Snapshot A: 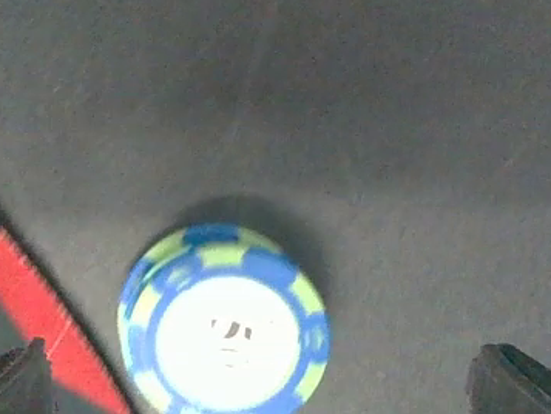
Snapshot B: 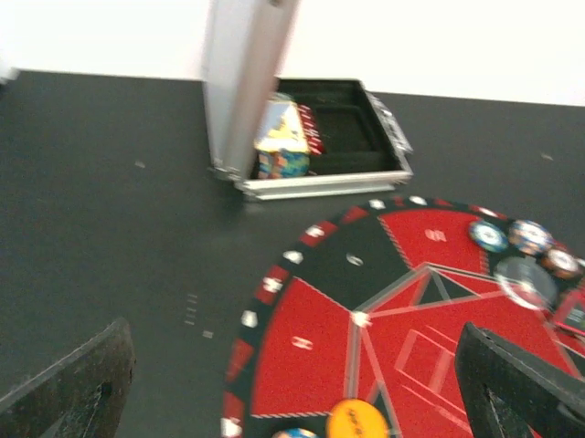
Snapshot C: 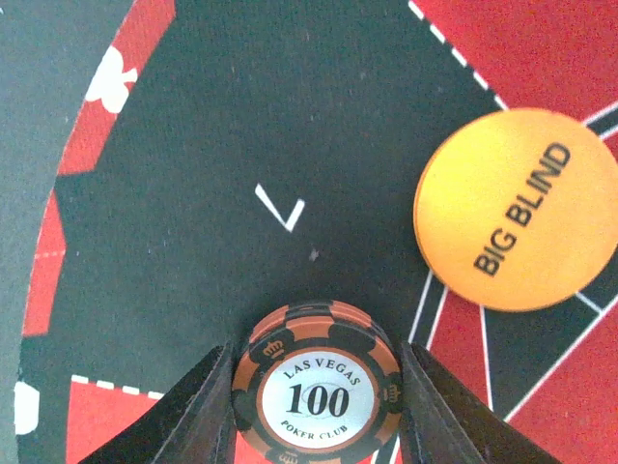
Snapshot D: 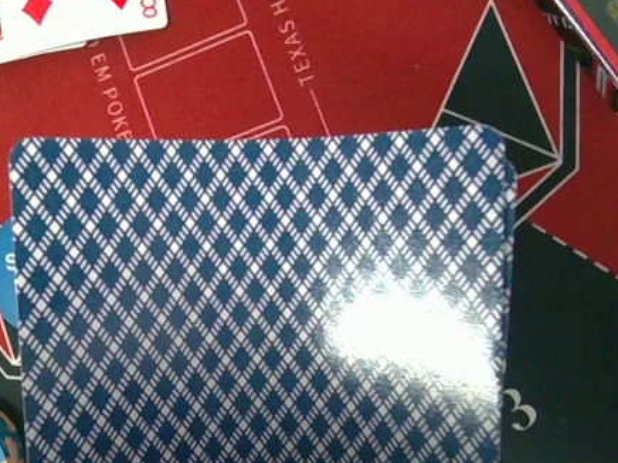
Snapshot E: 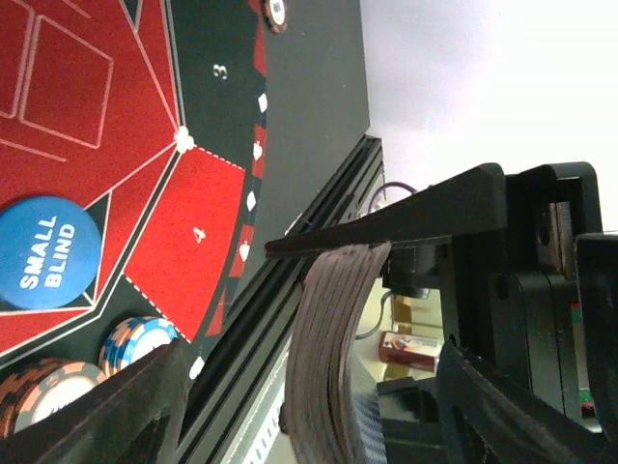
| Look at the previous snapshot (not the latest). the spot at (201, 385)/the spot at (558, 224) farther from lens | The spot at (558, 224) |
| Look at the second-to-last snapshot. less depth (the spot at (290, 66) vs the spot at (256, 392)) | The spot at (256, 392) |
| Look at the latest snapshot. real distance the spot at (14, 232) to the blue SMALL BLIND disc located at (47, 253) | 0.016m |
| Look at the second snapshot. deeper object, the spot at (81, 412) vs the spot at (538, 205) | The spot at (538, 205) |
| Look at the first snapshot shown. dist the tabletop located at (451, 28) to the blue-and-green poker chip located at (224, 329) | 0.073m |
